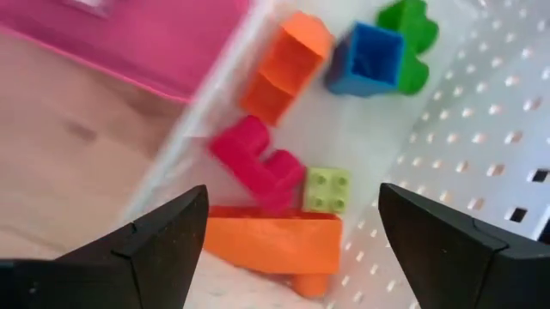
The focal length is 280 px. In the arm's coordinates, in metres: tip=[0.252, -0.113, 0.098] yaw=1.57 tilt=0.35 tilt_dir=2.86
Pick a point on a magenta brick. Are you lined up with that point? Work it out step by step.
Magenta brick: pixel (259, 163)
Where the gripper would land: (277, 179)
Gap right in the image: about -0.012 m
Gap up in the image: about 0.011 m
Image right, in the arm's axes = (cos(yaw), sin(yaw)) = (cos(1.57), sin(1.57)) = (0.001, 1.000)
Image up, in the arm's axes = (-sin(yaw), cos(yaw)) = (-1.000, 0.001)
Move = gap right * image right + gap up * image up = -0.012 * (0.001, 1.000) + 0.011 * (-1.000, 0.001) = (-0.011, -0.012) m
Target = tip + move = (0.252, -0.113) + (-0.011, -0.012) = (0.241, -0.125) m
Length of the move = sqrt((-0.011)^2 + (-0.012)^2) = 0.016 m
Lined up (within 0.02 m)? 0.016 < 0.02, so yes
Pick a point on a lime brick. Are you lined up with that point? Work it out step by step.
Lime brick: pixel (326, 189)
Where the gripper would land: (277, 179)
Gap right in the image: about 0.038 m
Gap up in the image: about -0.009 m
Image right, in the arm's axes = (cos(yaw), sin(yaw)) = (cos(1.57), sin(1.57)) = (0.001, 1.000)
Image up, in the arm's axes = (-sin(yaw), cos(yaw)) = (-1.000, 0.001)
Move = gap right * image right + gap up * image up = 0.038 * (0.001, 1.000) + (-0.009) * (-1.000, 0.001) = (0.009, 0.038) m
Target = tip + move = (0.252, -0.113) + (0.009, 0.038) = (0.261, -0.075) m
Length of the move = sqrt(0.009^2 + 0.038^2) = 0.039 m
Lined up (within 0.02 m)? 0.039 >= 0.02, so no
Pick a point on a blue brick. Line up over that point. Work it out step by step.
Blue brick: pixel (369, 58)
Where the gripper would land: (277, 179)
Gap right in the image: about 0.061 m
Gap up in the image: about 0.082 m
Image right, in the arm's axes = (cos(yaw), sin(yaw)) = (cos(1.57), sin(1.57)) = (0.001, 1.000)
Image up, in the arm's axes = (-sin(yaw), cos(yaw)) = (-1.000, 0.001)
Move = gap right * image right + gap up * image up = 0.061 * (0.001, 1.000) + 0.082 * (-1.000, 0.001) = (-0.082, 0.061) m
Target = tip + move = (0.252, -0.113) + (-0.082, 0.061) = (0.170, -0.052) m
Length of the move = sqrt((-0.082)^2 + 0.061^2) = 0.102 m
Lined up to begin with (within 0.02 m)? 0.102 >= 0.02, so no
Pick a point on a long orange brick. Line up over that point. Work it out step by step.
Long orange brick: pixel (273, 243)
Where the gripper would land: (277, 179)
Gap right in the image: about -0.002 m
Gap up in the image: about -0.044 m
Image right, in the arm's axes = (cos(yaw), sin(yaw)) = (cos(1.57), sin(1.57)) = (0.001, 1.000)
Image up, in the arm's axes = (-sin(yaw), cos(yaw)) = (-1.000, 0.001)
Move = gap right * image right + gap up * image up = -0.002 * (0.001, 1.000) + (-0.044) * (-1.000, 0.001) = (0.044, -0.002) m
Target = tip + move = (0.252, -0.113) + (0.044, -0.002) = (0.296, -0.115) m
Length of the move = sqrt(0.044^2 + (-0.002)^2) = 0.044 m
Lined up to begin with (within 0.02 m)? 0.044 >= 0.02, so no
